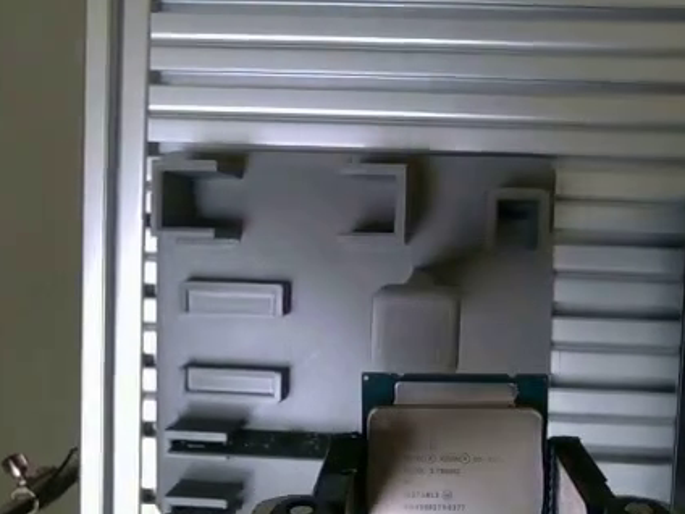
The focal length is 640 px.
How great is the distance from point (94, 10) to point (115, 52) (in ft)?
0.077

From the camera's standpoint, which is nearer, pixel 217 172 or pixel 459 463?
pixel 459 463

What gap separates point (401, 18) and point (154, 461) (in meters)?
0.279

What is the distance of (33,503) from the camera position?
1.792ft

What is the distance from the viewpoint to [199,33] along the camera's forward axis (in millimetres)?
357

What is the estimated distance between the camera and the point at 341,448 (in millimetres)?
138

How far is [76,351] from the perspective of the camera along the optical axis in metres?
1.262

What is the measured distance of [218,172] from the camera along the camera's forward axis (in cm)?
32.2

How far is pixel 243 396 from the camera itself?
1.113 feet

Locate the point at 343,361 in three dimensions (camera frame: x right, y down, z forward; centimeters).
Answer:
(0.1, 5.6, 34.1)

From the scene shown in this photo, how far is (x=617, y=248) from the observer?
32.5 cm

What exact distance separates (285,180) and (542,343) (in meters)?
0.161

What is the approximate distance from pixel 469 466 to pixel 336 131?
0.240 metres

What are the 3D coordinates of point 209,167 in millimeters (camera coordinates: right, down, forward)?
(-63, -42, 312)

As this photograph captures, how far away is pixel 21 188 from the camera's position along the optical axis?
50.45 inches

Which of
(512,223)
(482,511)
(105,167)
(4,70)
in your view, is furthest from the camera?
(4,70)

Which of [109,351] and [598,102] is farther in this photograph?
[109,351]

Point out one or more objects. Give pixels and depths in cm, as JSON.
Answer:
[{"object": "cpu", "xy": [453, 480], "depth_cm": 13.4}]
